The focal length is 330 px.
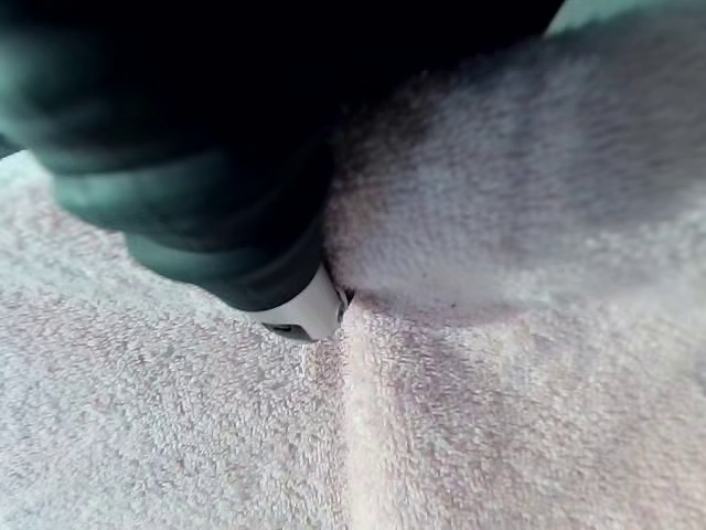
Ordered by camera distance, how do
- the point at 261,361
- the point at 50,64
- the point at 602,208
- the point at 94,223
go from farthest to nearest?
1. the point at 261,361
2. the point at 602,208
3. the point at 94,223
4. the point at 50,64

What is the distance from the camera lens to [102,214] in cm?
6.5

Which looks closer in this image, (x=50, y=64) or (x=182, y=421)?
(x=50, y=64)

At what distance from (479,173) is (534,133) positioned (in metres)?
0.017

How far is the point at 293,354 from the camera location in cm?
11.7

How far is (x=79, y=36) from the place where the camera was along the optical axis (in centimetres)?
4.4

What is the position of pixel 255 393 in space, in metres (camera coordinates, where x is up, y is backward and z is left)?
(-0.041, -0.119, 0.032)

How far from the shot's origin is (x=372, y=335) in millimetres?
117

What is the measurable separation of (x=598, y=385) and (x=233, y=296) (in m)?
0.155

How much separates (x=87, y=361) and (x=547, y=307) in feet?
0.574

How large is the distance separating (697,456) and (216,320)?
0.192 meters

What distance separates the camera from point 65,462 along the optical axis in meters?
0.131

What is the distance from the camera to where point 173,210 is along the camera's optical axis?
0.170 feet

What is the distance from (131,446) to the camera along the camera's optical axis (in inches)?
4.76

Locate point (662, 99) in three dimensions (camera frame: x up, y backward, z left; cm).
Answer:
(4.3, -7.9, -7.7)

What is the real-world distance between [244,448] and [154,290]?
6.6 cm

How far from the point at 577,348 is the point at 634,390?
0.036m

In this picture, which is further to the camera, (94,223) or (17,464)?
(17,464)

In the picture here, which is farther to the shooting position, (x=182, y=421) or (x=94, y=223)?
(x=182, y=421)

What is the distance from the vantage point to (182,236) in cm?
6.5

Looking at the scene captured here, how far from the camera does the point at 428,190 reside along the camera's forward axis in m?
0.103

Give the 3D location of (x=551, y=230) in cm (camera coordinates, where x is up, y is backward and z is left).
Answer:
(1.5, -10.2, -6.3)

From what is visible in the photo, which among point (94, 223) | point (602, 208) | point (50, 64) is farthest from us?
point (602, 208)
